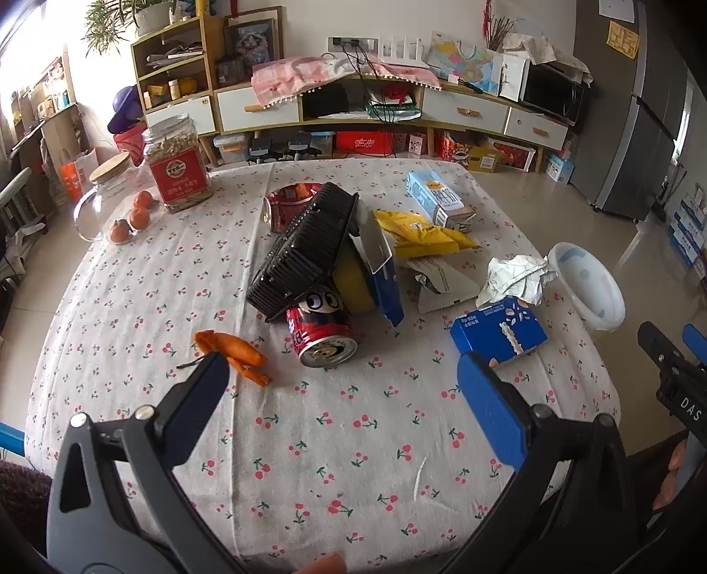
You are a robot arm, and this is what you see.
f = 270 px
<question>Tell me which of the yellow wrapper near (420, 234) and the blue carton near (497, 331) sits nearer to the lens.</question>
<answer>The blue carton.</answer>
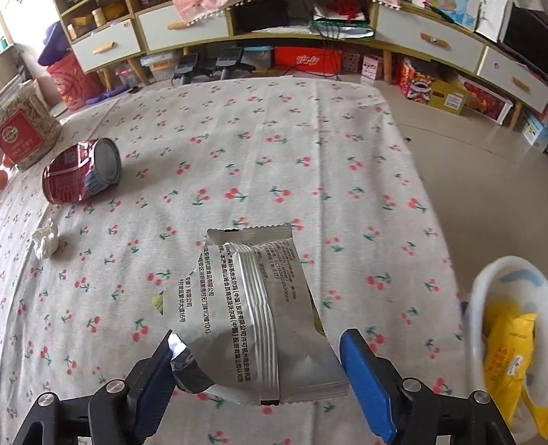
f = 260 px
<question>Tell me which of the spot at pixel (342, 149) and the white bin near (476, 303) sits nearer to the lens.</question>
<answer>The white bin near (476, 303).</answer>
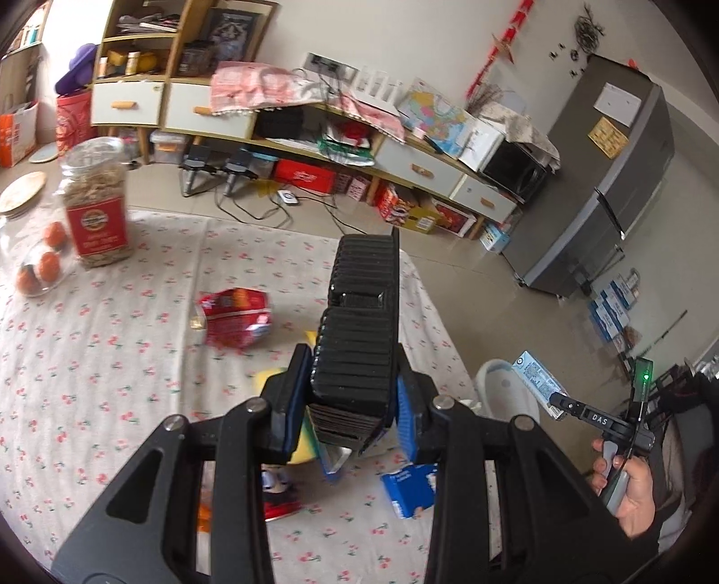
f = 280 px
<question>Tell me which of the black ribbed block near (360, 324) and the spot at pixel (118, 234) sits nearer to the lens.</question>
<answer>The black ribbed block near (360, 324).</answer>
